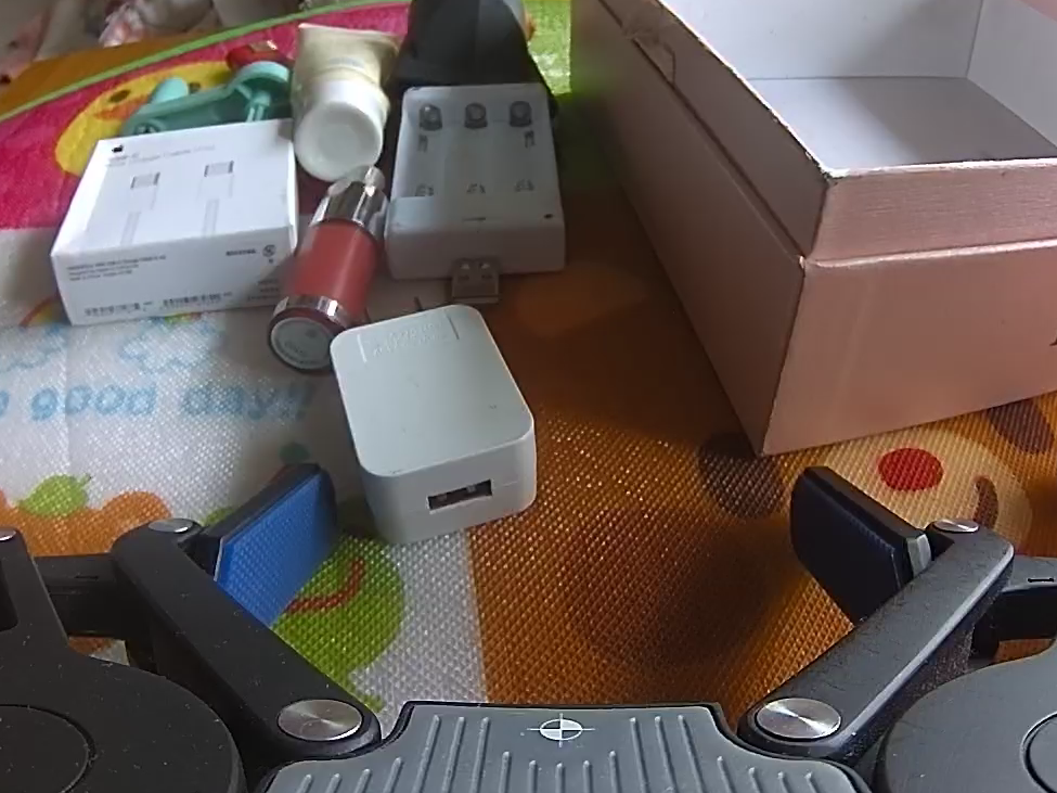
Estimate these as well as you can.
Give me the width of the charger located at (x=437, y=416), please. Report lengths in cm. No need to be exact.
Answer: 3 cm.
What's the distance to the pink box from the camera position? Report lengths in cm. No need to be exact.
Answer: 13 cm.
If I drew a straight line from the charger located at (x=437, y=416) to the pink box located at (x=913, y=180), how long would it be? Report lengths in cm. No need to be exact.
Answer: 10 cm.
